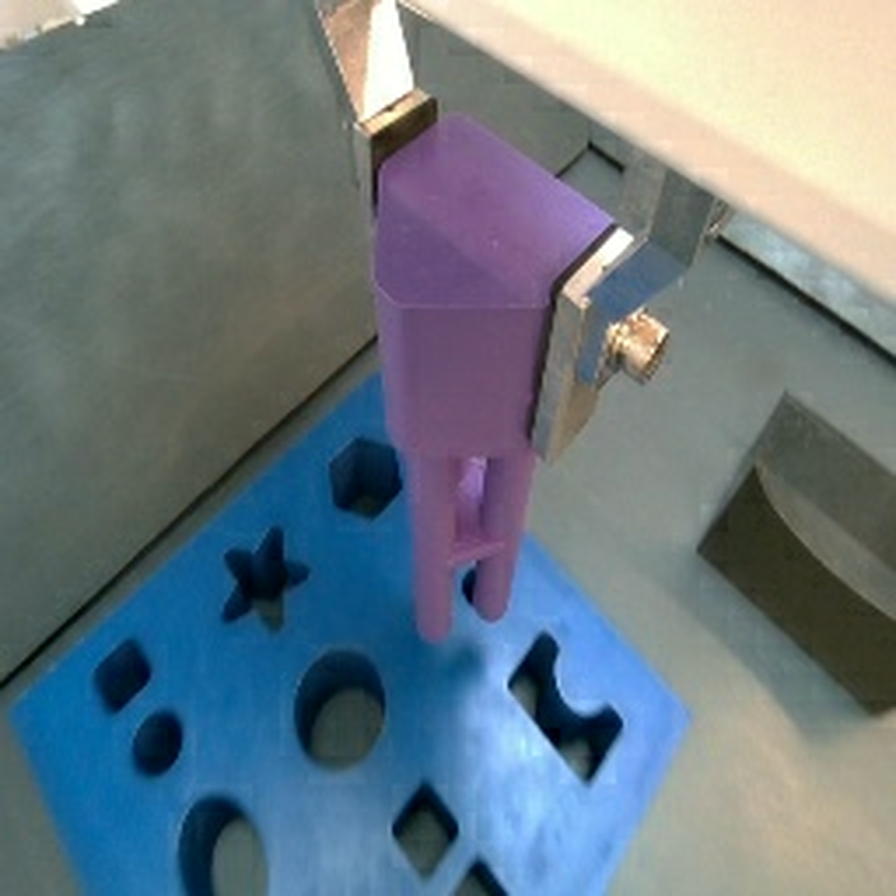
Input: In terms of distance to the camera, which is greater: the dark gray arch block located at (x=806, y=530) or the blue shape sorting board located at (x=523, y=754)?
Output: Looks like the dark gray arch block.
